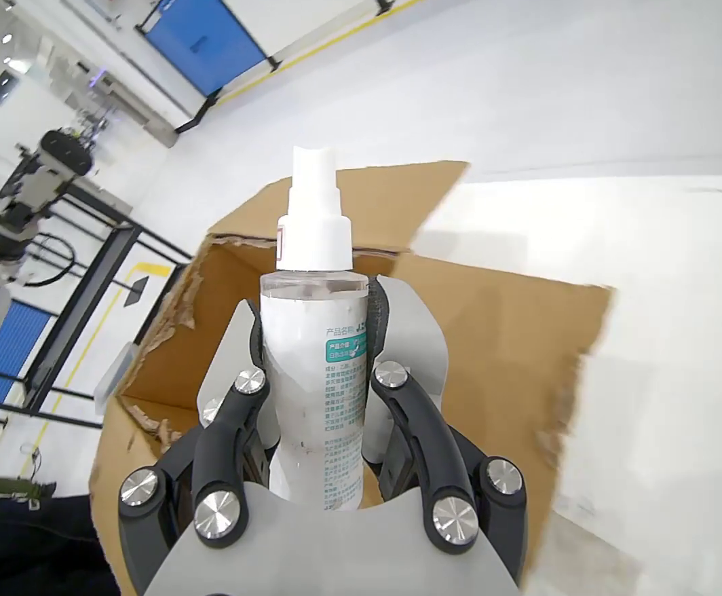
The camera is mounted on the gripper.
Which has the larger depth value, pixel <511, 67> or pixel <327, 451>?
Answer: Pixel <511, 67>
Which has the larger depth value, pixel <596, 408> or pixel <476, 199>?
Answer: Pixel <476, 199>
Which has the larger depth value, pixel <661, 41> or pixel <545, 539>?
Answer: Pixel <661, 41>
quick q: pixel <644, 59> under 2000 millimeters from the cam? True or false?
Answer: True
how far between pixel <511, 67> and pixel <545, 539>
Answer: About 1818 millimeters
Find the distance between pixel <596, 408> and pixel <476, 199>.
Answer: About 264 millimeters
